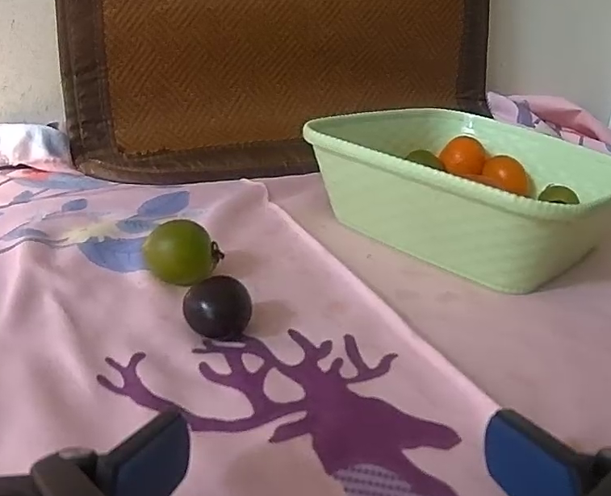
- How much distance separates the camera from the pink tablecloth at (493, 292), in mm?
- 284mm.
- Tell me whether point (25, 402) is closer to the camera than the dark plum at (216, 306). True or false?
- True.
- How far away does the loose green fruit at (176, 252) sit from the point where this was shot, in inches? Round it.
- 10in.
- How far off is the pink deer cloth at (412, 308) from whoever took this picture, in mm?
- 264mm.
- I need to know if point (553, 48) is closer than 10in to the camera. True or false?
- False.
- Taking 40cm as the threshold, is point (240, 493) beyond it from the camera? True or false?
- False.
